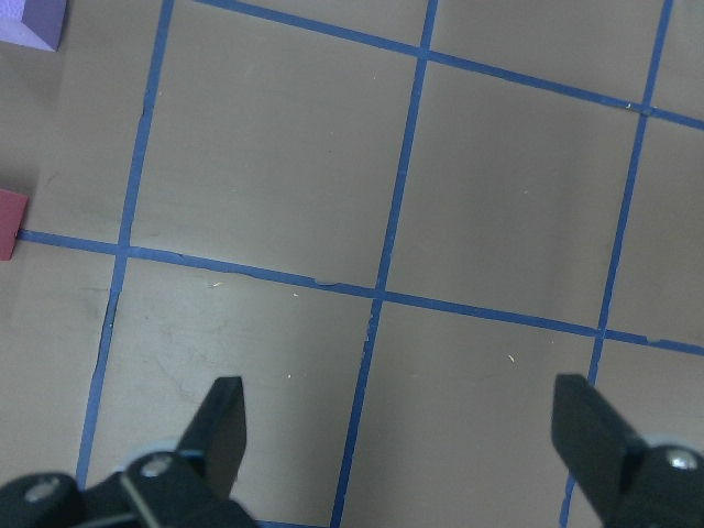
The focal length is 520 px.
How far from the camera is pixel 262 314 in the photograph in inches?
18.92

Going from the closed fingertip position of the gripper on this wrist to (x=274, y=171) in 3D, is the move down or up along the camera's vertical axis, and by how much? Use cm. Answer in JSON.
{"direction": "up", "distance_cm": 12.3}

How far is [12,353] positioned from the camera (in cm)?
44.9

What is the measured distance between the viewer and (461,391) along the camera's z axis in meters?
0.512

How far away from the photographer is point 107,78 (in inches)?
17.84

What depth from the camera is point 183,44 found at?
0.462m

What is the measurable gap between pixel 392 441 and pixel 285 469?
0.346 feet

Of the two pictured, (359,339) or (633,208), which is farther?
(633,208)

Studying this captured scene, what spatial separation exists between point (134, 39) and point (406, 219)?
0.963 ft

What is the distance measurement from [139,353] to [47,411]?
93mm

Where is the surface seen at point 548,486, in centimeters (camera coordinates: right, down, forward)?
(19.3, 23.2, 53.0)

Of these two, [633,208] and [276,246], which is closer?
[276,246]

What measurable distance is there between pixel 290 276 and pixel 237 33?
0.746ft

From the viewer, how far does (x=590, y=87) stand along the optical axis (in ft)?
1.709

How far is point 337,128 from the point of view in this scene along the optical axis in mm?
485

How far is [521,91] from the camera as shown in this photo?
510 millimetres

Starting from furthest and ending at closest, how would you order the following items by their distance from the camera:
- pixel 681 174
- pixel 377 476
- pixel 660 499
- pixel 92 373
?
pixel 681 174, pixel 377 476, pixel 92 373, pixel 660 499

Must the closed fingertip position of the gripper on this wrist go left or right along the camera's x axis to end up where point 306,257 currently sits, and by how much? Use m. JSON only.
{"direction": "left", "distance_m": 0.063}

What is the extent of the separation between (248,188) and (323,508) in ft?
1.030

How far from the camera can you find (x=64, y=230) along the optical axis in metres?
0.452

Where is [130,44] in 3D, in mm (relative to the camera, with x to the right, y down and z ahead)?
(-204, -193, 455)

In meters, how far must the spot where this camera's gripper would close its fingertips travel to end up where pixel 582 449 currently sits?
0.055

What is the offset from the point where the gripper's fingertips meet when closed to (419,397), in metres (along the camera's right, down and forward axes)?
(0.046, 0.094, 0.347)

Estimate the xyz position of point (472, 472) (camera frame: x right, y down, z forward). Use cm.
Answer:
(11.2, 21.1, 51.7)

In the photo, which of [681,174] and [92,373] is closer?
[92,373]

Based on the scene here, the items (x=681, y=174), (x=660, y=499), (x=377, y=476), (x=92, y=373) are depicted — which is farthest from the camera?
(x=681, y=174)

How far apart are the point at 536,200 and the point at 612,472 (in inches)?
17.24
